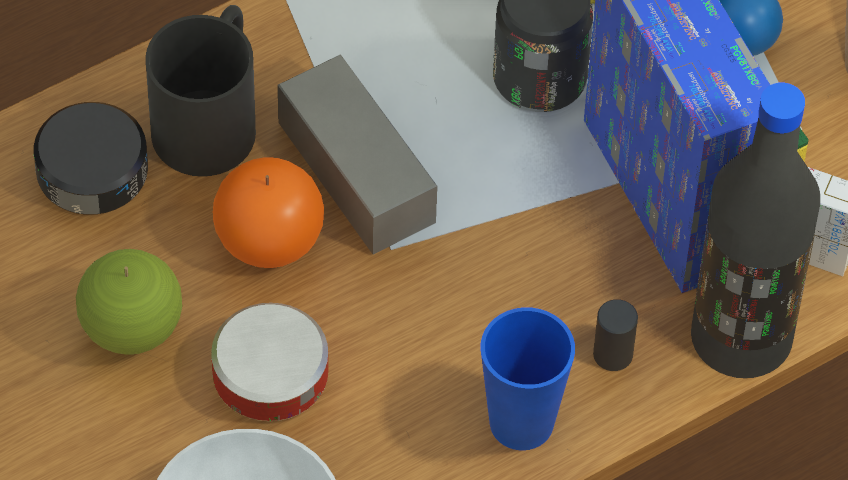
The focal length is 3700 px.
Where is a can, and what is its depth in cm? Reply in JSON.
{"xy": [270, 361], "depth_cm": 268.4}
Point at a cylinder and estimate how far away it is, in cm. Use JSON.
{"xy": [615, 335], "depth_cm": 268.3}
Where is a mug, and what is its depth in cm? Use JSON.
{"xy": [202, 93], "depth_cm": 285.0}
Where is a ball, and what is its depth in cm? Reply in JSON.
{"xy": [756, 22], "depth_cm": 283.9}
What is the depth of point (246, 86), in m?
2.750
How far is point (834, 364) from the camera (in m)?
3.468
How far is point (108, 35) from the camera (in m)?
3.659
